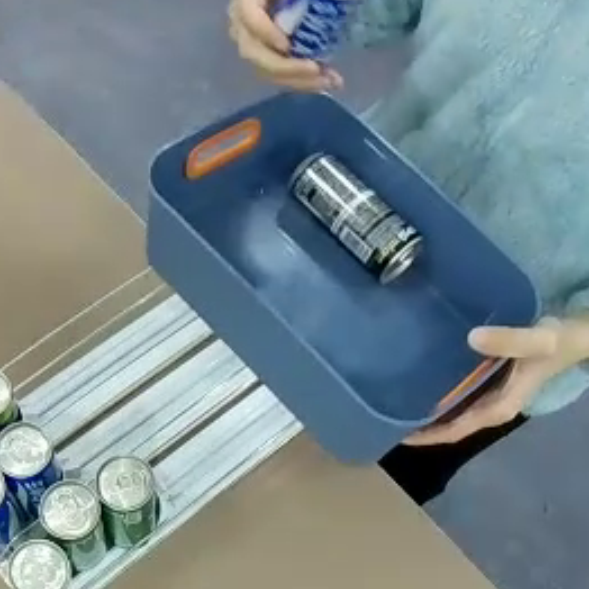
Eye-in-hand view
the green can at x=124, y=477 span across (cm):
5
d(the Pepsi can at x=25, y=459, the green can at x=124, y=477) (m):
0.09
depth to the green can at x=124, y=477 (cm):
67
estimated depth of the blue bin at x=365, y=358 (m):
0.69
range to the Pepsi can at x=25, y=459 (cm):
67
